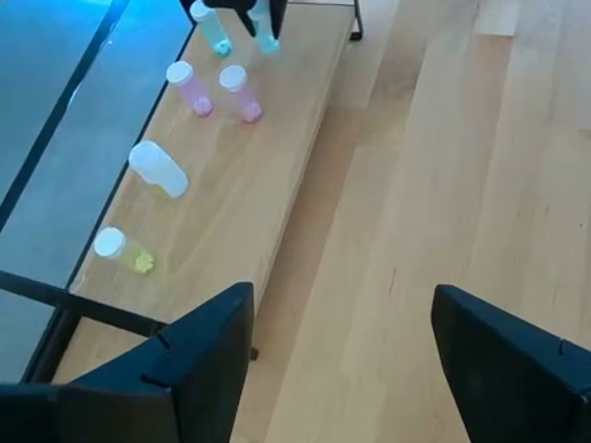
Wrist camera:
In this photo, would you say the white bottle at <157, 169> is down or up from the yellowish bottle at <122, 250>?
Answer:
up
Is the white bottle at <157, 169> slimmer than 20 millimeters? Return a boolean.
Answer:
false
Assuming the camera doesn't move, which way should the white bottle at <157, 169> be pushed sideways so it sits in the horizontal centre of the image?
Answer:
right
